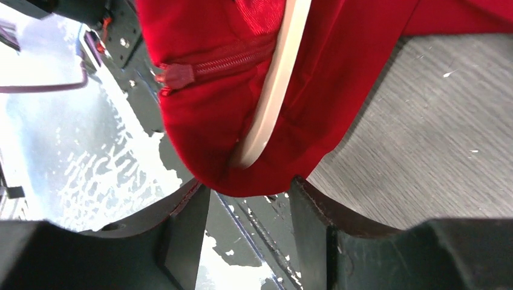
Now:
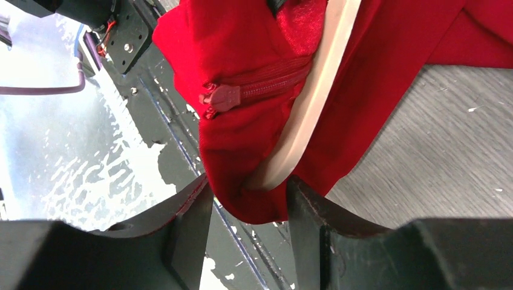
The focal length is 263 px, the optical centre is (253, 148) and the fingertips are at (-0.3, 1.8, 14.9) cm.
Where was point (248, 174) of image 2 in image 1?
[228, 153]
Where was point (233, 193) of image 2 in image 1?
[214, 171]
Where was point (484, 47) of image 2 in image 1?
[458, 15]
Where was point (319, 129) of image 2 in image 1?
[305, 107]
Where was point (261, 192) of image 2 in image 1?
[242, 168]
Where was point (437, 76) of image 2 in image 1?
[413, 45]
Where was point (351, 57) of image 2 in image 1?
[330, 33]
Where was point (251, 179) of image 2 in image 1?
[231, 157]
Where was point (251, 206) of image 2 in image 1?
[235, 182]
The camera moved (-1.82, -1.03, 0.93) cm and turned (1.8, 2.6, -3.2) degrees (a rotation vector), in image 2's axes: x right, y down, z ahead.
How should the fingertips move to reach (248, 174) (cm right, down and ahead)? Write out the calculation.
Same point in image 1: (228, 153)
Lens distortion: small
Corrected for the turn = (228, 153) rotated by (-1.8, -2.6, 3.2) degrees = (215, 160)
Parallax in x = 215 - 248 = -33 px
Pixels from centre = 215 - 253 = -38 px
Depth = (focal length * move right - pixels from centre * move ahead) / parallax = (263 * (-1.82) - (-38) * 0.93) / (-33) = (-478.66 - (-35.34)) / (-33) = -443.32 / (-33) = 13.4 cm
Right of the camera = (x - centre x) * depth / focal length = (248 - 253) * 13.4 / 263 = -0.3 cm
Down from the camera = (y - centre y) * depth / focal length = (174 - 148) * 13.4 / 263 = 1.3 cm
From the fingertips = (right, down, depth) - fingertips = (-0.3, 1.3, 13.4) - (-0.3, 1.8, 14.9) = (0.0, -0.5, -1.5) cm
Between the fingers? maybe
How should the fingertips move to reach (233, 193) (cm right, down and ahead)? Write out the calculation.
Same point in image 1: (214, 171)
Lens distortion: small
Corrected for the turn = (214, 171) rotated by (-1.8, -2.6, 3.2) degrees = (200, 177)
Parallax in x = 200 - 233 = -33 px
Pixels from centre = 200 - 253 = -53 px
Depth = (focal length * move right - pixels from centre * move ahead) / parallax = (263 * (-1.82) - (-53) * 0.93) / (-33) = (-478.66 - (-49.29)) / (-33) = -429.37 / (-33) = 13.0 cm
Right of the camera = (x - centre x) * depth / focal length = (233 - 253) * 13.0 / 263 = -1.0 cm
Down from the camera = (y - centre y) * depth / focal length = (193 - 148) * 13.0 / 263 = 2.2 cm
From the fingertips = (right, down, depth) - fingertips = (-1.0, 2.2, 13.0) - (-0.3, 1.8, 14.9) = (-0.7, 0.4, -1.9) cm
Between the fingers? maybe
